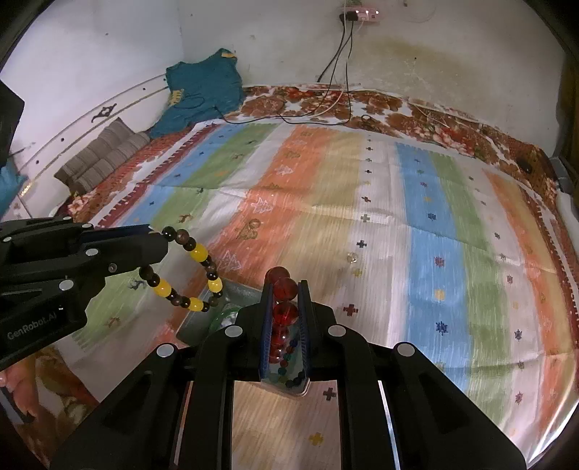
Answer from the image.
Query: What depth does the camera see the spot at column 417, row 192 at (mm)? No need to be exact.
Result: approx. 427 millimetres
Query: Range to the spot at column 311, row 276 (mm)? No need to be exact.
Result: approx. 315 millimetres
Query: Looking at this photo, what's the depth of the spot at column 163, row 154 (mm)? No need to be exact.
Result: approx. 620 millimetres
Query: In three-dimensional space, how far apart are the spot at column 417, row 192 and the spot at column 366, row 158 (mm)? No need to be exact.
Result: approx. 161 millimetres
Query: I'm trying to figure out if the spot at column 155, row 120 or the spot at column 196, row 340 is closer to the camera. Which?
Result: the spot at column 196, row 340
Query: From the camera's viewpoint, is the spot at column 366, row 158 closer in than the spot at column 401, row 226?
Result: no
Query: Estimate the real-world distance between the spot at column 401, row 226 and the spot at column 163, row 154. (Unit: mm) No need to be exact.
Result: approx. 714 millimetres
